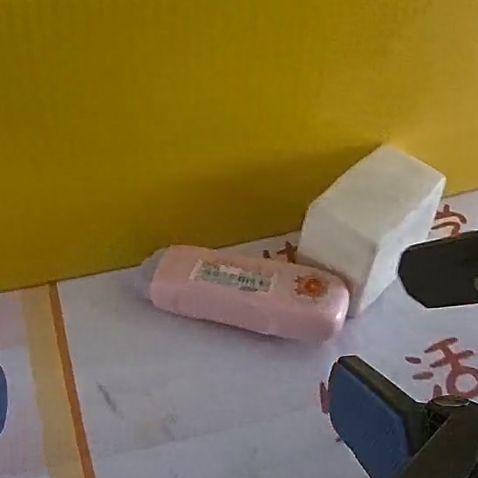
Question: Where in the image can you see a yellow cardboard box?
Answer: x=194, y=99

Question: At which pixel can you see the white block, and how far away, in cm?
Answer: x=373, y=221, 21.1 centimeters

